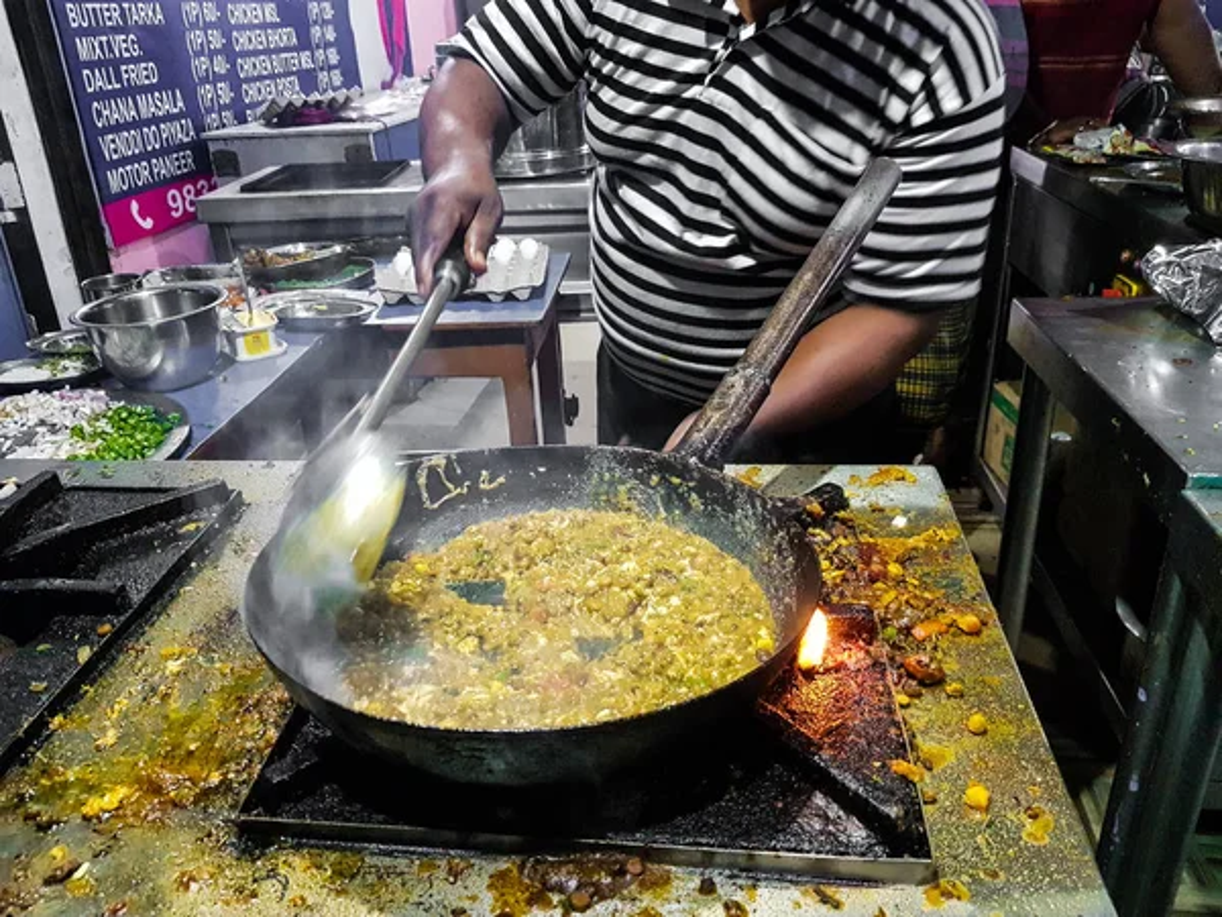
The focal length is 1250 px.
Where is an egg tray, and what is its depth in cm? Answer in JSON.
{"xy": [483, 286], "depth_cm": 180.4}
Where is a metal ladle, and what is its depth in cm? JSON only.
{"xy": [359, 471], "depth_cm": 85.9}
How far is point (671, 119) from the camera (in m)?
1.05
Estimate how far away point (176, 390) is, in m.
1.57
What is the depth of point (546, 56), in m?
1.15
